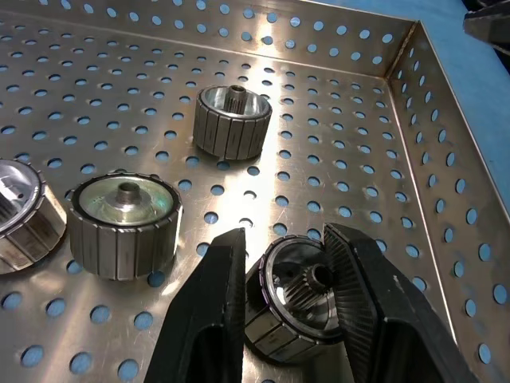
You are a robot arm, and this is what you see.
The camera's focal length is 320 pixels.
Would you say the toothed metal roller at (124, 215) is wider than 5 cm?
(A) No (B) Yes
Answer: (A) No
